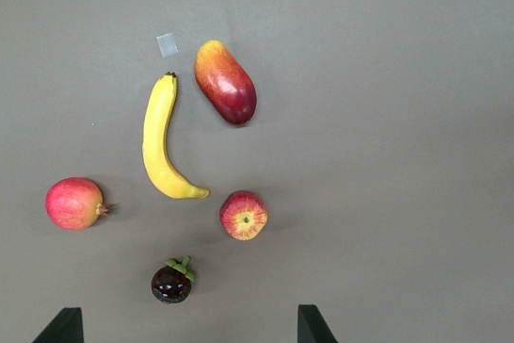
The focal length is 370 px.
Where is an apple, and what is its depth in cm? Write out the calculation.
Position in the image: (243, 214)
Edges: (228, 234), (257, 195)
Span in pixels = √((257 - 228)² + (234 - 195)²) = 49 px
Real span ≈ 6.8 cm
Depth = focal length · real span / span in pixels = 370 · 6.8 / 49 = 51.3 cm
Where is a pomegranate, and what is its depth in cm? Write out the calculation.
Position in the image: (73, 200)
Edges: (50, 219), (97, 188)
Span in pixels = √((97 - 50)² + (219 - 188)²) = 56 px
Real span ≈ 7.7 cm
Depth = focal length · real span / span in pixels = 370 · 7.7 / 56 = 50.9 cm
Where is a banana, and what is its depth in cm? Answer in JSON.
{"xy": [171, 184], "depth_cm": 53.8}
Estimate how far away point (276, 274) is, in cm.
59.3
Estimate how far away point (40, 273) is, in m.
0.597
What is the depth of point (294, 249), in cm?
58.5
